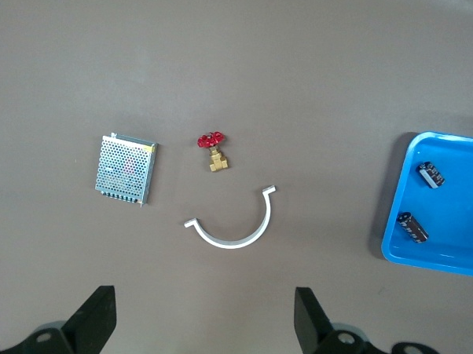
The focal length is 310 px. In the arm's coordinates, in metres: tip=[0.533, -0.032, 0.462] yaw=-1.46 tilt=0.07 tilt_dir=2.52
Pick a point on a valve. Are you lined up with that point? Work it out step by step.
Valve: at (208, 141)
Where the gripper would land: (229, 187)
Gap right in the picture ≈ -0.037 m
Gap up in the picture ≈ 0.093 m
Picture right, in the arm's axes = (cos(yaw), sin(yaw)) = (cos(-1.46), sin(-1.46)) = (0.111, -0.994)
Picture up, in the arm's axes = (-sin(yaw), cos(yaw)) = (0.994, 0.111)
Move = gap right × picture right + gap up × picture up = -0.037 × (0.111, -0.994) + 0.093 × (0.994, 0.111) = (0.088, 0.047) m
Target = tip + move = (0.533, -0.032) + (0.088, 0.047) = (0.621, 0.015) m
Distance to move = √(0.088² + 0.047²) = 0.100 m
Lined up (within 0.02 m)? 0.100 ≥ 0.02, so no
